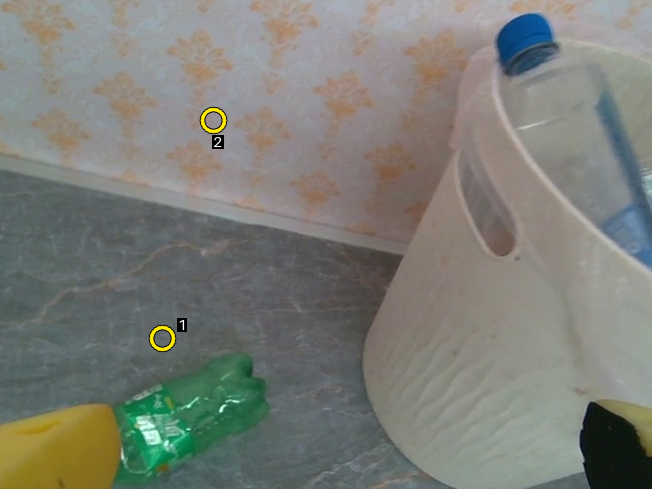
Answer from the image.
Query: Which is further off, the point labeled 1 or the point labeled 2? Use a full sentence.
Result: From the camera's viewpoint, the farther of the point labeled 1 and the point labeled 2 is the point labeled 2.
